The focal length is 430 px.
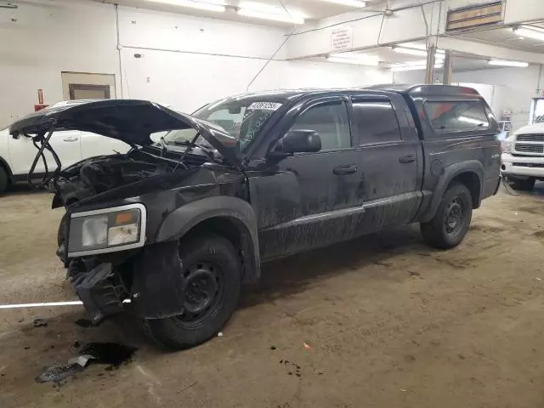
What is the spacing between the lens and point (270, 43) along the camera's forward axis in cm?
1398

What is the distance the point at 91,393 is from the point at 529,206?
7.71 metres

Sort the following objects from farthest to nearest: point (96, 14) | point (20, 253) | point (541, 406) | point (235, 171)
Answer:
1. point (96, 14)
2. point (20, 253)
3. point (235, 171)
4. point (541, 406)

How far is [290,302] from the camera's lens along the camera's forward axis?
363cm

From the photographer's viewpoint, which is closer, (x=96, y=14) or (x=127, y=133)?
(x=127, y=133)

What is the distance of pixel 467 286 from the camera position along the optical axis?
3.97m

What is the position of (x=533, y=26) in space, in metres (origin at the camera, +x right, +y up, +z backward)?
(6.07, 4.12, -9.89)

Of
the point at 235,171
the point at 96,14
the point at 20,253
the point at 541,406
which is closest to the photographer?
the point at 541,406

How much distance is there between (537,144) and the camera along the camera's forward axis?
27.3ft

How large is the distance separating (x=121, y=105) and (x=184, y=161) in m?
0.78

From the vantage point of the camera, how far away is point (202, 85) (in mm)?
12789

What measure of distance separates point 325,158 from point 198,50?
10176mm

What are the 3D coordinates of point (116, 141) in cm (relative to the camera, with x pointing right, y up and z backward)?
(-317, 127, -864)

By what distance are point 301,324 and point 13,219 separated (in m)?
5.24

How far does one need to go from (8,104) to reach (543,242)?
11.2 meters

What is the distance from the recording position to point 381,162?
397 cm

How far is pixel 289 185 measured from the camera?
334cm

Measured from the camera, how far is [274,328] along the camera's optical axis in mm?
3180

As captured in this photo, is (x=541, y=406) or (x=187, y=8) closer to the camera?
(x=541, y=406)

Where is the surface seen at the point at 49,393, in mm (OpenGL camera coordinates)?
(-1272, -1087, -2436)

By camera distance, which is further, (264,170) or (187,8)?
(187,8)

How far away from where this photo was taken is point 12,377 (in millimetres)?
2586

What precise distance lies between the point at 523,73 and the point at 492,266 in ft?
54.9
